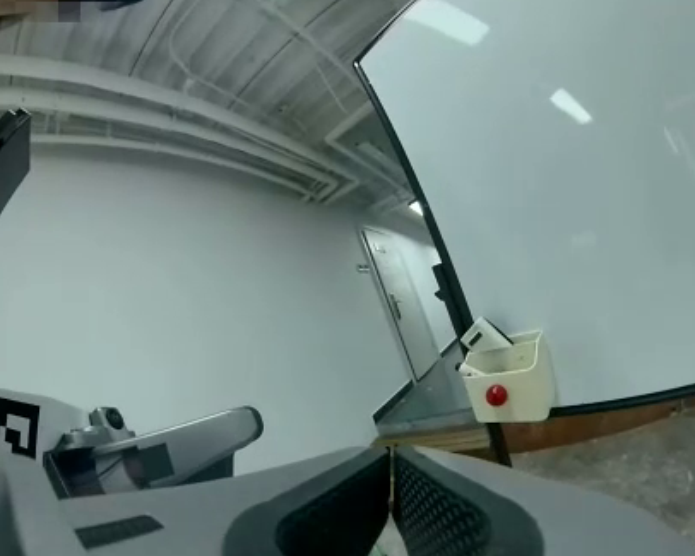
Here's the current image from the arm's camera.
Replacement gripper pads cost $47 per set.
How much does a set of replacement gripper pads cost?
$47 per set
Quick sanity check: the cream holder at (507, 377) more than 10 cm out from the camera? Yes or no?
Yes.
Give me the range from the camera to the spot at (271, 248).
201.9 cm.
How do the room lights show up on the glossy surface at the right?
They show up as bright white reflections on the surface.
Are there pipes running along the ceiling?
Yes, pipes run along the ceiling.
Quick one: the spot at (358, 262) nearer the lens than the spot at (586, 202)? Yes or no?
No.
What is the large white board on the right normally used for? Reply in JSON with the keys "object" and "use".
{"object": "whiteboard", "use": "writing and drawing with dry-erase markers"}
Could you tell me how far apart the cream holder at (507, 377) and the spot at (358, 262) really are?
261.0 cm.
